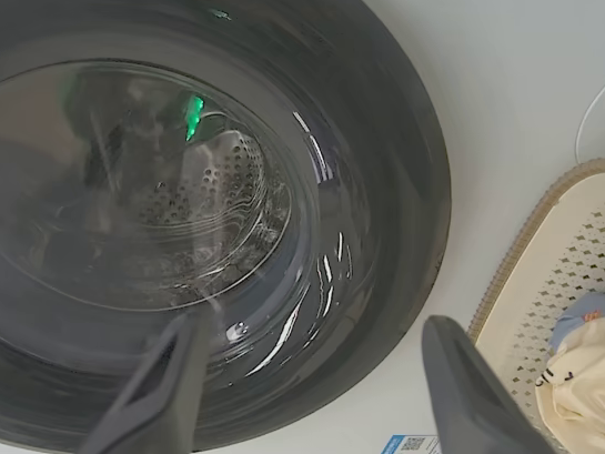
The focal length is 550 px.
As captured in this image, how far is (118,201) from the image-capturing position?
1.490 ft

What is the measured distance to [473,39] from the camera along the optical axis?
40.5 centimetres

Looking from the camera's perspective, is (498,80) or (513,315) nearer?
(498,80)

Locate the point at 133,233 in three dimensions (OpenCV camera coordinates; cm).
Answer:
(-14.7, 0.6, 47.5)

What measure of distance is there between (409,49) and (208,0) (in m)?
0.151

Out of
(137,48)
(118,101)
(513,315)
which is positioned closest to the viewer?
(137,48)

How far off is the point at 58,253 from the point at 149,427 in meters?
0.425

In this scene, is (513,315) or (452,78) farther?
(513,315)

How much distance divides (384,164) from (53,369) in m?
0.347

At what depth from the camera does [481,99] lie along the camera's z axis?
0.430 meters

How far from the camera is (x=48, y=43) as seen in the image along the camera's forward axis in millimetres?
328

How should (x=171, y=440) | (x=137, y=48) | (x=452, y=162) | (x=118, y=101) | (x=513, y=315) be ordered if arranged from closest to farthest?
(x=171, y=440)
(x=137, y=48)
(x=118, y=101)
(x=452, y=162)
(x=513, y=315)

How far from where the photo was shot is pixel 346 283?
459 millimetres

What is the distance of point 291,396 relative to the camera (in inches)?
20.47

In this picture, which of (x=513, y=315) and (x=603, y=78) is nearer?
(x=603, y=78)

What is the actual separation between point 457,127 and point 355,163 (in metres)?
0.100

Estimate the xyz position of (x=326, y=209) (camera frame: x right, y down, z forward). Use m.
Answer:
(0.018, -0.013, 0.429)

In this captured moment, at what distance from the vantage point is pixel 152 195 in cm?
45.9

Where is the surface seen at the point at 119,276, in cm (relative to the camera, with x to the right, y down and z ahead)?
(-16.7, 4.6, 49.4)

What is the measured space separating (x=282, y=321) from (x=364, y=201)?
6.10 inches

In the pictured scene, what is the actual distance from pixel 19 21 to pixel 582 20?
37.6 cm

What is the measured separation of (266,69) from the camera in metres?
0.353

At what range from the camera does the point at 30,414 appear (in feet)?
1.576
